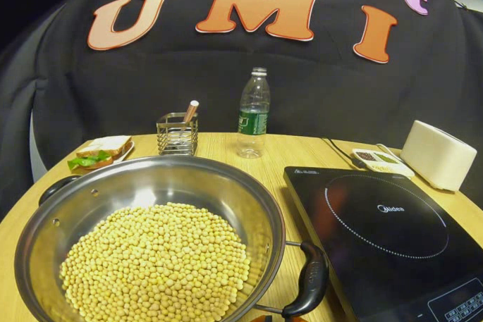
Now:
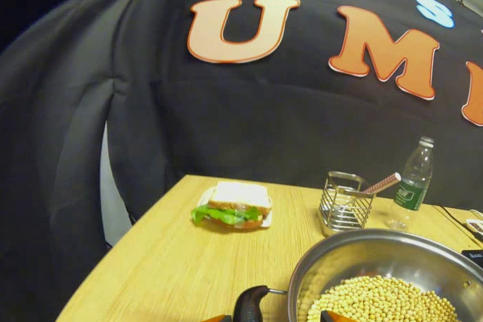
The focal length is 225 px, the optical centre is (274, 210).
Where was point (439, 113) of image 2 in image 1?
[323, 52]
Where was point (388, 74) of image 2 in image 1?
[256, 25]
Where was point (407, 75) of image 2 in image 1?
[278, 22]
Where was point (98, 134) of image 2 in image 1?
[25, 125]
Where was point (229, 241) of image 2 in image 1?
hidden
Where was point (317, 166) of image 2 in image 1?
hidden
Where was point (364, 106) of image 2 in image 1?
[233, 56]
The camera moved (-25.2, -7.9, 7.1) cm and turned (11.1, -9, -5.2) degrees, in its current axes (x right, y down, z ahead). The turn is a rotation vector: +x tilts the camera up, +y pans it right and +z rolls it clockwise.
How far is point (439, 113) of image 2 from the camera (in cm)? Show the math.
In image 1: (323, 52)
Lens distortion: too large to triangulate
Depth ≈ 51.6 cm
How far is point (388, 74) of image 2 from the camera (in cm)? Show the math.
In image 1: (256, 25)
Lens distortion: too large to triangulate
Depth ≈ 48.5 cm
